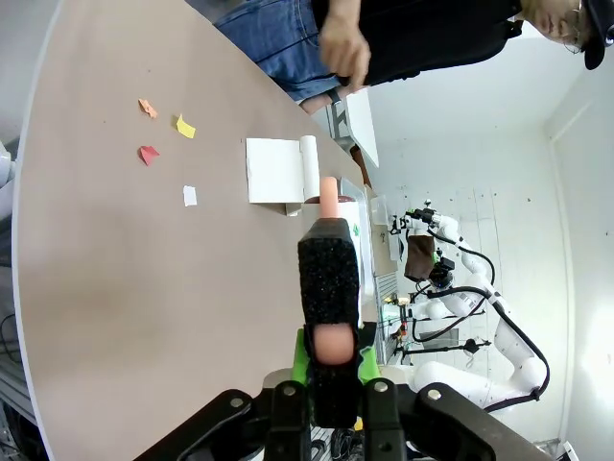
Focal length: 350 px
<question>If you measured the brown cloth at column 420, row 245 with a tape, what would you get along its longest side? I need it in cm. Digits only.</question>
<answer>15.0</answer>
